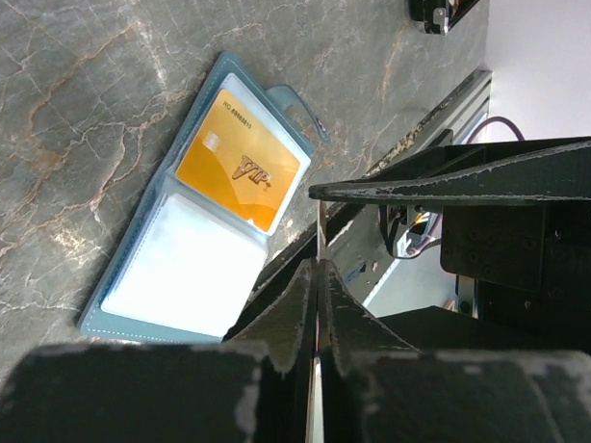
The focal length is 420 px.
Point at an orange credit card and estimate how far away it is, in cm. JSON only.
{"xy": [239, 168], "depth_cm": 24.1}
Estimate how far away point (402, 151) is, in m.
0.47
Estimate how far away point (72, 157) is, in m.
0.17
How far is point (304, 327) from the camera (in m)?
0.08
